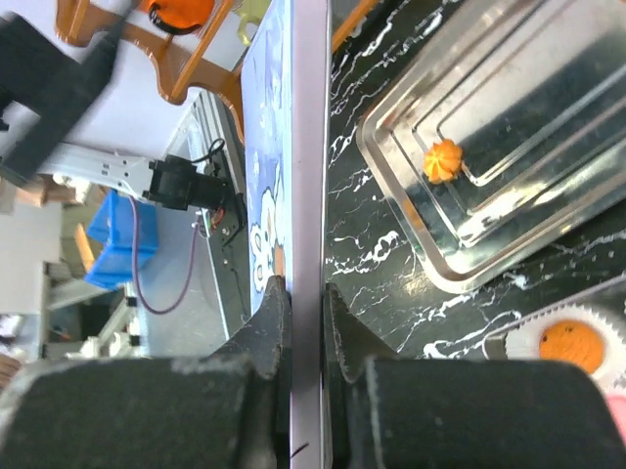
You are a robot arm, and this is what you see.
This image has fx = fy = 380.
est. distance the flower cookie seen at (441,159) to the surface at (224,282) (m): 0.44
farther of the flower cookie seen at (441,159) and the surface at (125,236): surface at (125,236)
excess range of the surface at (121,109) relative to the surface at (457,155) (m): 0.47
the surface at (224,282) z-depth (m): 0.68
